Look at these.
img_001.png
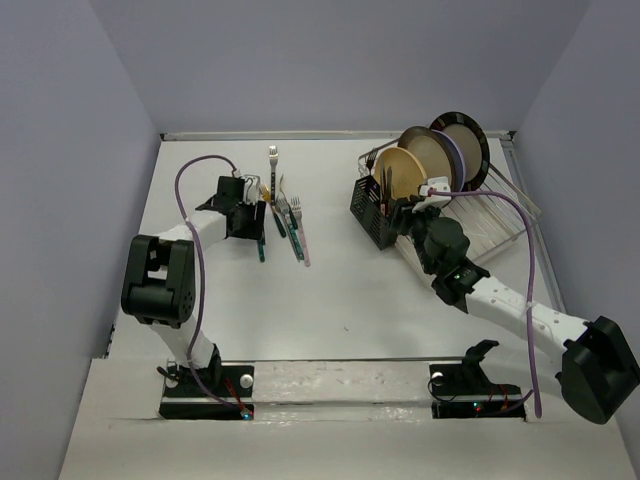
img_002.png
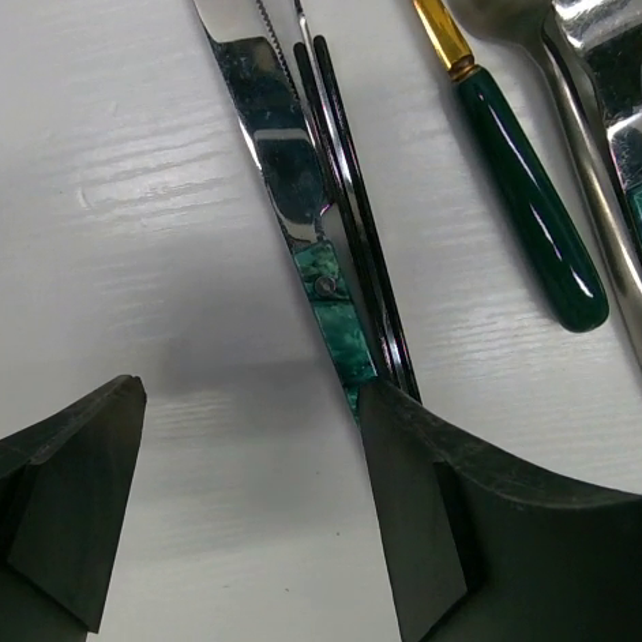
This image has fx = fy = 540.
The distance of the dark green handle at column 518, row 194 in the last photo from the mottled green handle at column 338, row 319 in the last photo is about 0.060 m.
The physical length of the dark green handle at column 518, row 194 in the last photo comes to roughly 0.080 m.
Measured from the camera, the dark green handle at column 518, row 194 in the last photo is 0.143 m away.
